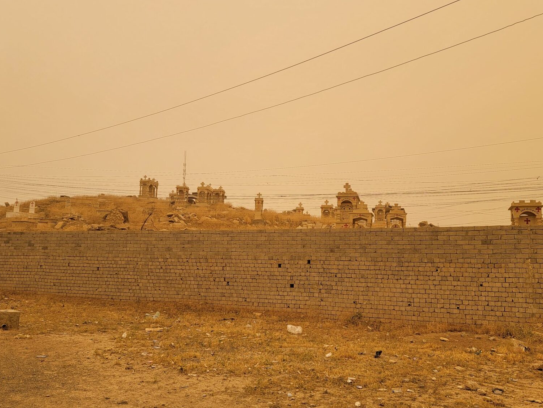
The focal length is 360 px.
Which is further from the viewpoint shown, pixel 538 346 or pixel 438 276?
pixel 438 276

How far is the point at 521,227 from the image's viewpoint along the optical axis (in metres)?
10.00

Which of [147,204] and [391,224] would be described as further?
[147,204]

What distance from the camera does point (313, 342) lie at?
928cm

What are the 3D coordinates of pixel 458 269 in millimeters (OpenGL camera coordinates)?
(5422, -1907, -10579)

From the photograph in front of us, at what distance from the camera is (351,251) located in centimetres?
1186

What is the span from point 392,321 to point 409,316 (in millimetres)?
525

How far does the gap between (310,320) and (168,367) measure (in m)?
5.73

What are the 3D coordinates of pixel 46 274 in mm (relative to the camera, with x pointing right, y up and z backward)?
(-9835, -3091, -15651)

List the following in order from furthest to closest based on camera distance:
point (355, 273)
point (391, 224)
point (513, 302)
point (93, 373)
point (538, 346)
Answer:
1. point (391, 224)
2. point (355, 273)
3. point (513, 302)
4. point (538, 346)
5. point (93, 373)

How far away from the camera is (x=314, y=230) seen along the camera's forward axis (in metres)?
12.5

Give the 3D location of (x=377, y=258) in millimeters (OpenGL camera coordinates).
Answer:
(3357, -1737, -11502)

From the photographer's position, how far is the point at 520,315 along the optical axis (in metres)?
9.77

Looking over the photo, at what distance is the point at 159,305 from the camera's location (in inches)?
528

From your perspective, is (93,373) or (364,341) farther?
(364,341)

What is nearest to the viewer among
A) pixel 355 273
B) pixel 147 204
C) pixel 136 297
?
pixel 355 273

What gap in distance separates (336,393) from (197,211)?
37.7 m

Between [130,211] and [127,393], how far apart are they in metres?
39.4

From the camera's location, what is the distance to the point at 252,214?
42.6 m

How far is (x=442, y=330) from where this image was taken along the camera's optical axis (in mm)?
10136

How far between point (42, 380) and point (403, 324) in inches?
361

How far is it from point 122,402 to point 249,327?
572cm

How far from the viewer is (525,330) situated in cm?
920
